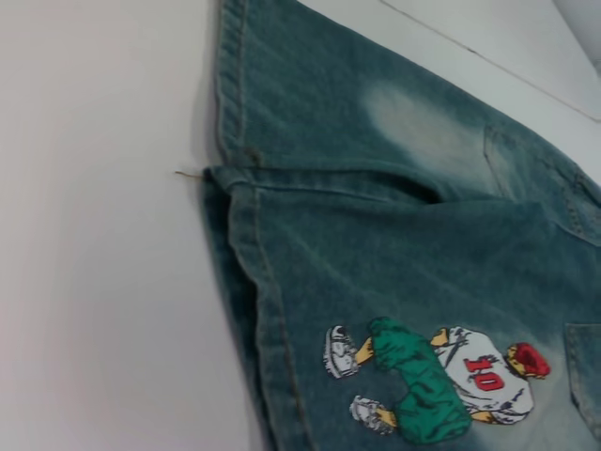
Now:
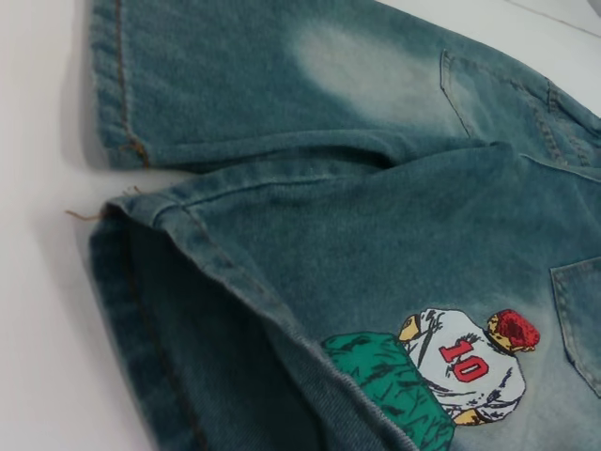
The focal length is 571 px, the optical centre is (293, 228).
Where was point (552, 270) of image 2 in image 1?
[567, 324]
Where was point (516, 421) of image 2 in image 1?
[522, 429]
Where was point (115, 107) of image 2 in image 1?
[233, 123]
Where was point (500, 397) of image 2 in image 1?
[512, 408]
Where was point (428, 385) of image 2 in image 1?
[452, 384]
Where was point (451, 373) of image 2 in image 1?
[472, 380]
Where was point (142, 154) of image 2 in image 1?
[255, 159]
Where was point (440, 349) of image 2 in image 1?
[465, 360]
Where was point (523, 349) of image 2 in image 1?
[535, 376]
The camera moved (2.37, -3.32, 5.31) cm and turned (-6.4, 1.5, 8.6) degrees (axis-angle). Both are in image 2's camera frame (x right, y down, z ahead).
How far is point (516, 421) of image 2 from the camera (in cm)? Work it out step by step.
In image 1: (522, 429)
Lens distortion: small
Without the rotation = (522, 429) rotated by (6.4, -1.5, -8.6) degrees = (520, 325)
Shift in y = 325 - 421 = -96 px
Pixels from centre = 325 - 228 = 97 px
Depth = (focal length * move down - pixels from centre * move ahead) / shift = (571 * (-3.32) - 97 * 5.31) / (-96) = (-1895.72 - 515.07) / (-96) = -2410.79 / (-96) = 25.1 cm
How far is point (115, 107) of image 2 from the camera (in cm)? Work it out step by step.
In image 1: (233, 123)
Lens distortion: small
Without the rotation = (233, 123) rotated by (6.4, -1.5, -8.6) degrees = (196, 67)
Shift in x = 196 - 115 = 81 px
Pixels from centre = 196 - 293 = -97 px
Depth = (focal length * move right - pixels from centre * move ahead) / shift = (571 * 2.37 - (-97) * 5.31) / 81 = (1353.27 - (-515.07)) / 81 = 1868.34 / 81 = 23.1 cm
